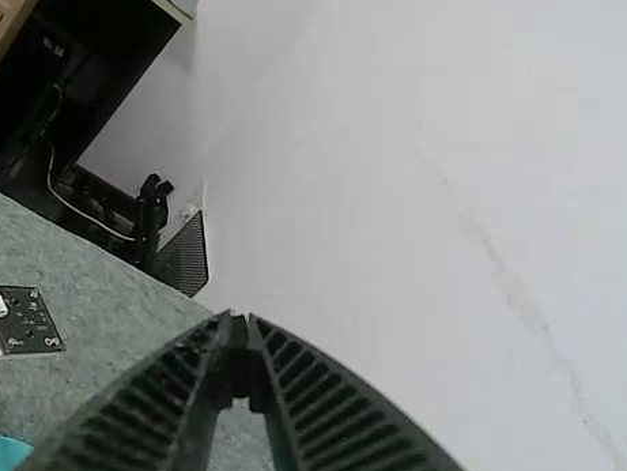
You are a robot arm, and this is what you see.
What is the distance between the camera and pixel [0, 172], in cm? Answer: 165.3 cm
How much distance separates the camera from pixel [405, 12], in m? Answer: 1.234 m
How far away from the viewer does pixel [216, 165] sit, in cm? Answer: 175.9 cm
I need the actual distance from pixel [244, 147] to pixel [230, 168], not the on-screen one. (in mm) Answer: 67 mm
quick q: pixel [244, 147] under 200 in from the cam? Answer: yes
